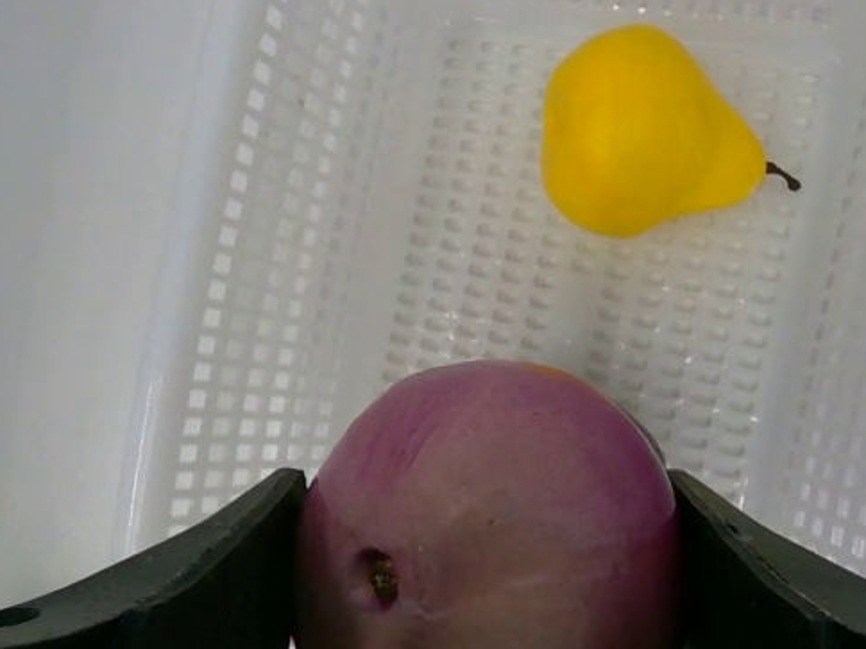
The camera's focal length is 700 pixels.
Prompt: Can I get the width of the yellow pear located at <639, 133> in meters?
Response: 0.072 meters wide.

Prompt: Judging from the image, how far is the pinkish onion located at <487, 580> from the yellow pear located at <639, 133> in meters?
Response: roughly 0.190 meters

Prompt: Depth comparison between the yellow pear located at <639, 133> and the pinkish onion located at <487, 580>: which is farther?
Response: It would be the yellow pear.

